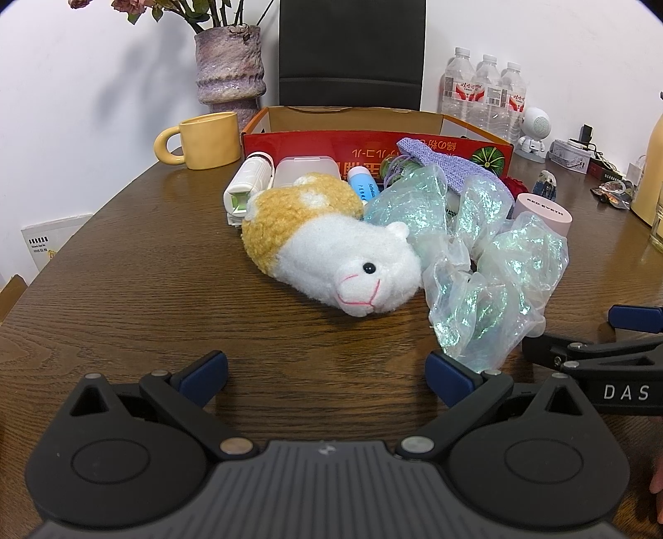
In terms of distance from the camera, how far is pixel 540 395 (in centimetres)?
7.0

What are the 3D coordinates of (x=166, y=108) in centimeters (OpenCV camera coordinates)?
(-36.3, -38.6, 55.0)

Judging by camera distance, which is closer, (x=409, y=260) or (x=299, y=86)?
(x=409, y=260)

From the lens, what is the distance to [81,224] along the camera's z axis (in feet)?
2.283

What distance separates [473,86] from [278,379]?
25.81 inches

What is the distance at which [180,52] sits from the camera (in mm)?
474

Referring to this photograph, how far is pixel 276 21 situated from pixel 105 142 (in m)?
0.499

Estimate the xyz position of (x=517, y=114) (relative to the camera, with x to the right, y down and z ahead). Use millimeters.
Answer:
(427, -373, 529)

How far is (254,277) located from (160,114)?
60.5 cm

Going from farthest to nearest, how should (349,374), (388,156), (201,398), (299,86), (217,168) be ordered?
1. (299,86)
2. (217,168)
3. (388,156)
4. (349,374)
5. (201,398)

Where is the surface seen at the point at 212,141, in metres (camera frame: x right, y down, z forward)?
(-0.168, -0.201, 0.396)

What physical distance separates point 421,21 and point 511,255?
48.4 centimetres

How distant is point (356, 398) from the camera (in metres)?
0.141

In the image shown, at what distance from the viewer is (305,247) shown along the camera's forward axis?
0.167 metres

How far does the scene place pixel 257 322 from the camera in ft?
0.591

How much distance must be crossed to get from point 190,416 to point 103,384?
0.033 meters

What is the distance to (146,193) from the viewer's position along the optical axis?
1.183 ft

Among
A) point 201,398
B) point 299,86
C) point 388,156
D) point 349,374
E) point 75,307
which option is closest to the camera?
point 201,398

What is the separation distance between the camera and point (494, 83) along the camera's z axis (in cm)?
50.3

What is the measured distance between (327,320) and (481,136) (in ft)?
1.244

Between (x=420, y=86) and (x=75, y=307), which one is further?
(x=420, y=86)

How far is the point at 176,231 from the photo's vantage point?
0.886 ft
